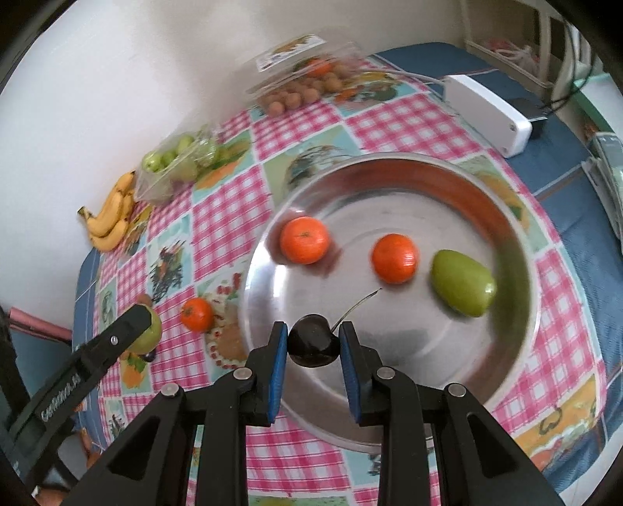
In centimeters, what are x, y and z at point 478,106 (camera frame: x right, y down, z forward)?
(17.9, -17.0, 16.2)

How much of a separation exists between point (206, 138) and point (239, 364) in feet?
1.000

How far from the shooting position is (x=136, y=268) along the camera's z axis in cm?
34.0

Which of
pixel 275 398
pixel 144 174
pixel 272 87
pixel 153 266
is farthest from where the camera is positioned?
pixel 144 174

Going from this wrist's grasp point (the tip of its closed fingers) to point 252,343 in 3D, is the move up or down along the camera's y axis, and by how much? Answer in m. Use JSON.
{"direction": "down", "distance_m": 0.023}

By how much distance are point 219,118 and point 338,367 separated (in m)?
0.466

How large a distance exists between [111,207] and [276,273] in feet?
1.442

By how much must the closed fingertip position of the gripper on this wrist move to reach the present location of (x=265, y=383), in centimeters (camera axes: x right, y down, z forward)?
(-1.6, 0.3, -5.5)

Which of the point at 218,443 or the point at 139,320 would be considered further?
the point at 139,320

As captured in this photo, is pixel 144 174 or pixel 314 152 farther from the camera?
pixel 144 174

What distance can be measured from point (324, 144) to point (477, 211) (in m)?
0.186

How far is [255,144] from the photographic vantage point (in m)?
0.308

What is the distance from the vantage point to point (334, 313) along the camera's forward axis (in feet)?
0.632

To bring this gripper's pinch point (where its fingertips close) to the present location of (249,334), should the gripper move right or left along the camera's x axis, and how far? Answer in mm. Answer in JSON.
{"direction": "left", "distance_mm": 49}

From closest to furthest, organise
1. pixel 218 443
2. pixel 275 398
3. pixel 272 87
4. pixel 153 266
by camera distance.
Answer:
pixel 218 443, pixel 275 398, pixel 272 87, pixel 153 266

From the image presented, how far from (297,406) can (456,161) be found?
26.1 centimetres

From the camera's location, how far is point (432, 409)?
6.1 centimetres

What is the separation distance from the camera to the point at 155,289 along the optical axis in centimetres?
29.9

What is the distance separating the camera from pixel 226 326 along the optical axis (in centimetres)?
22.9

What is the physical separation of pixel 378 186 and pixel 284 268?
0.114 meters

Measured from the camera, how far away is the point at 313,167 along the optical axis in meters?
0.251

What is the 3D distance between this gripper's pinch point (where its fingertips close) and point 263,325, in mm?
75

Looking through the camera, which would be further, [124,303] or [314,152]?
[124,303]

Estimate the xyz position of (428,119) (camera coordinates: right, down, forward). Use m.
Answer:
(0.138, -0.172, 0.215)

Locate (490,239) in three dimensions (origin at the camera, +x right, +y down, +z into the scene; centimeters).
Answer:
(14.1, -2.2, 14.6)

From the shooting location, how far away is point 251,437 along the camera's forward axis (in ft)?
0.586

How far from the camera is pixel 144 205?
41.5 cm
